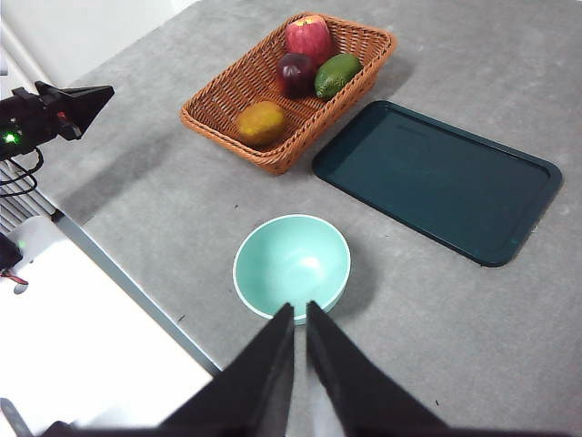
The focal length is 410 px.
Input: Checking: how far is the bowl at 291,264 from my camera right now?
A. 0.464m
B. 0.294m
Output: A
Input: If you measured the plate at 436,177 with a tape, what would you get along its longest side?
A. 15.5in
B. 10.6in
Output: B
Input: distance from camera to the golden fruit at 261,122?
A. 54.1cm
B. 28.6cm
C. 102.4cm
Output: A
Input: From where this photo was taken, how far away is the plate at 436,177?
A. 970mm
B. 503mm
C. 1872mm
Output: B
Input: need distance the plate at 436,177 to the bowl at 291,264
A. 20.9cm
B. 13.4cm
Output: A
